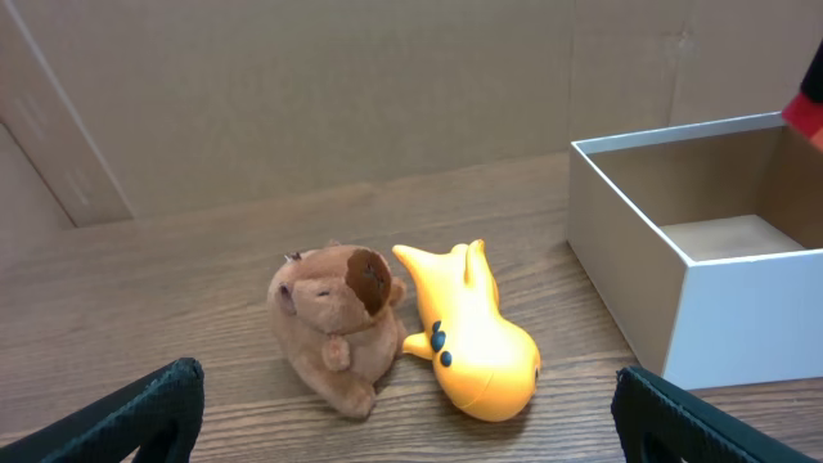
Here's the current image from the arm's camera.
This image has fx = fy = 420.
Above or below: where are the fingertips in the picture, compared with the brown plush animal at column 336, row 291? Below
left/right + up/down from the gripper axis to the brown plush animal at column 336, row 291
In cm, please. Left by 4.5 centimetres, down by 6.7 centimetres
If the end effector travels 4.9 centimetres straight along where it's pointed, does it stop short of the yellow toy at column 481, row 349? Yep
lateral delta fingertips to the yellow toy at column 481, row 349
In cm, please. Right by 3.9 centimetres
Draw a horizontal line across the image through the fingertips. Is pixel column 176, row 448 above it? Nope
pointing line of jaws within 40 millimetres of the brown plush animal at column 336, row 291 Nope
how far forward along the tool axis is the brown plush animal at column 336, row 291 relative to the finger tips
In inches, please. Roughly 5.3 inches
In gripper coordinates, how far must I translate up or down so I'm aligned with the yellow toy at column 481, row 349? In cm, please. Down by 9.2 centimetres
